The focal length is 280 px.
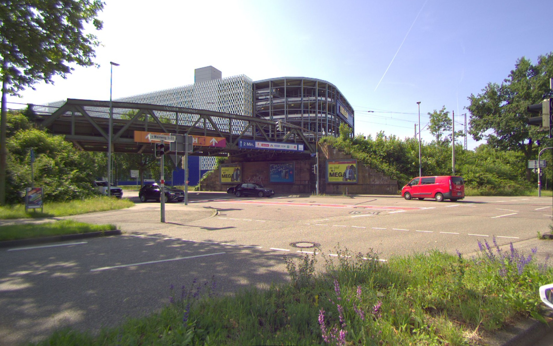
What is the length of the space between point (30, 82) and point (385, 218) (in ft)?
47.5

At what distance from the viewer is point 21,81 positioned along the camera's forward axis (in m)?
10.2

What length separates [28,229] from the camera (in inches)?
311

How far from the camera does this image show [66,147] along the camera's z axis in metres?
22.3

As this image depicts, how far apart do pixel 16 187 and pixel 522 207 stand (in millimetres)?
27901

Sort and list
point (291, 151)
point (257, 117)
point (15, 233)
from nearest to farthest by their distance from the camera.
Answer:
point (15, 233)
point (257, 117)
point (291, 151)

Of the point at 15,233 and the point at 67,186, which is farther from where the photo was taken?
the point at 67,186

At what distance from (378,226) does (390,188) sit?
83.2 feet

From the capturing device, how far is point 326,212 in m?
14.0

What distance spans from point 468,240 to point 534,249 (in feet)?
4.30

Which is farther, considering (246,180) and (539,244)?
(246,180)

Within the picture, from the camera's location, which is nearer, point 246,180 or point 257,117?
point 257,117

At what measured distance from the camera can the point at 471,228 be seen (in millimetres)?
9137

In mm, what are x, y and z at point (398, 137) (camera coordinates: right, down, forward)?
(15483, -4633, 36727)

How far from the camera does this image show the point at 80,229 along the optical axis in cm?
843

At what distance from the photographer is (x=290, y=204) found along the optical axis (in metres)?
18.3

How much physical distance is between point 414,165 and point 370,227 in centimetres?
2939

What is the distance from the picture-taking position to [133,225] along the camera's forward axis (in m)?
10.1

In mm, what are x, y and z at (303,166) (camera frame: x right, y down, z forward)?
(3323, -1118, 37630)

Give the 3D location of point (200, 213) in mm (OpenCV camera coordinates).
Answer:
(-3839, 1811, 13827)

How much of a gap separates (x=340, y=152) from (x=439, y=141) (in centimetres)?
1774

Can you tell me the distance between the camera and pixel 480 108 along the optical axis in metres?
50.8

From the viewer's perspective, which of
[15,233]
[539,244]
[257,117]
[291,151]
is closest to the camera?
[539,244]
